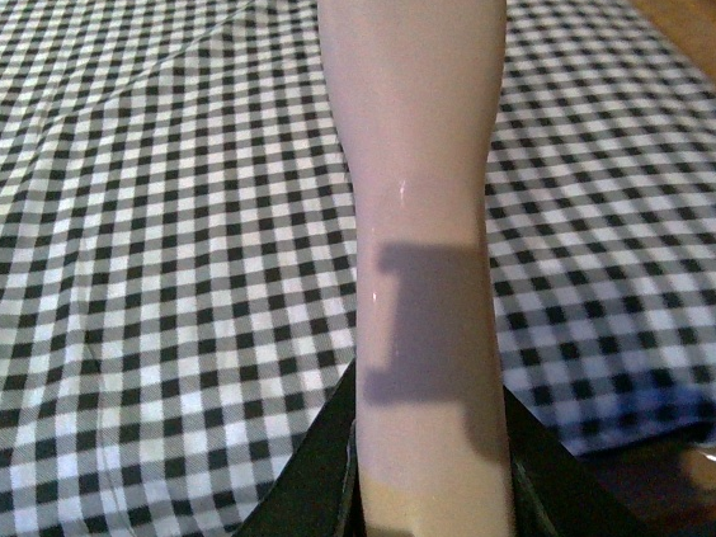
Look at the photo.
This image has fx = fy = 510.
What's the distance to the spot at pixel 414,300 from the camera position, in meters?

0.076 meters from the camera.

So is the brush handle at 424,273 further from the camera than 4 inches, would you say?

No.

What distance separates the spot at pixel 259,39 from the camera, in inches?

The spot at pixel 259,39 sits about 15.6 inches away.

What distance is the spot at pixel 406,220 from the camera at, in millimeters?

About 81 millimeters from the camera.

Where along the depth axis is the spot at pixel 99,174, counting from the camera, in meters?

It's 0.326 meters away.

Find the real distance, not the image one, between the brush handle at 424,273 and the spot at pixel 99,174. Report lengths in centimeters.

Best guess: 31.1 centimeters.

